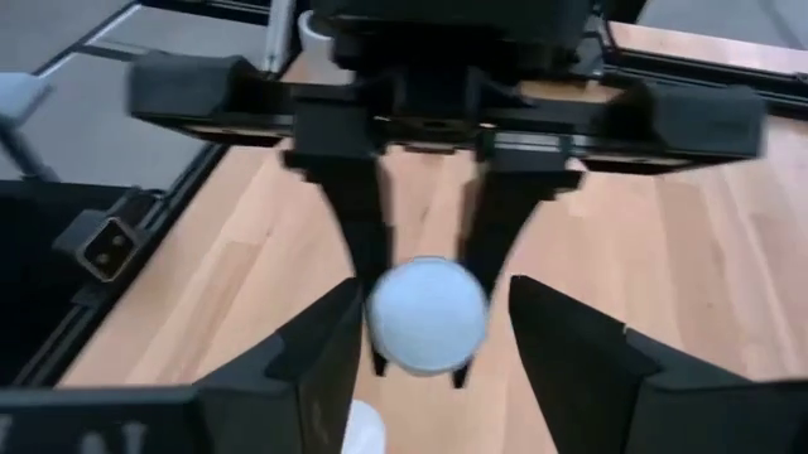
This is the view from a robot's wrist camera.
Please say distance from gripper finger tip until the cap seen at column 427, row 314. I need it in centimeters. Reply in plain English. Measured from the fingertips, the cap seen at column 427, row 314 is 1.7 centimeters away.
